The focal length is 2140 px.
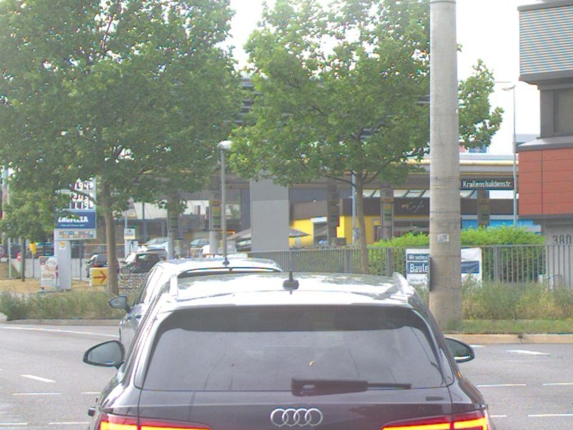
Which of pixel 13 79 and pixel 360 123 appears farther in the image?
pixel 13 79

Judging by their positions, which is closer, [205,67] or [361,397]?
[361,397]

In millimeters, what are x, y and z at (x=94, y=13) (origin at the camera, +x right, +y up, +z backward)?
(-4683, 4891, -52732)

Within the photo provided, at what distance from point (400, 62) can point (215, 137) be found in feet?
38.9

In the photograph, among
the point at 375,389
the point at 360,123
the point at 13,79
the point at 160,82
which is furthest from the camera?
the point at 13,79

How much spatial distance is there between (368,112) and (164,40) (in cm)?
1315

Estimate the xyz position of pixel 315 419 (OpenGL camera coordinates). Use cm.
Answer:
(11, -77, -808)

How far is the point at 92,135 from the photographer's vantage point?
52.8m

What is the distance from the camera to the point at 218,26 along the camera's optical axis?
176 ft

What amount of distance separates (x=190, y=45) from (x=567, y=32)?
1235 cm

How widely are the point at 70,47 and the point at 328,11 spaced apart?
1064cm

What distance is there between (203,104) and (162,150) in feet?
5.26

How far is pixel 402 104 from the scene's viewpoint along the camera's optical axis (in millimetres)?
46218

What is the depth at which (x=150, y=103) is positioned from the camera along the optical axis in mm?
54310

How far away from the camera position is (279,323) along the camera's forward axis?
846cm

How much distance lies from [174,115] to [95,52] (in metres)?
5.43

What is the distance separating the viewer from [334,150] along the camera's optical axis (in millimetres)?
47156

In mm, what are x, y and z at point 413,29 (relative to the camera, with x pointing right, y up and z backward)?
(2695, 3912, -45521)

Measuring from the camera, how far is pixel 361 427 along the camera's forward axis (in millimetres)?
8092

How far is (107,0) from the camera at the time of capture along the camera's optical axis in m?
53.0

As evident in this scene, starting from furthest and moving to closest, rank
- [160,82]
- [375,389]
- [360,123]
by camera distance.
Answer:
[160,82], [360,123], [375,389]

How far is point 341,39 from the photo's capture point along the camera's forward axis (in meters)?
47.2

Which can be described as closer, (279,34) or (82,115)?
(279,34)
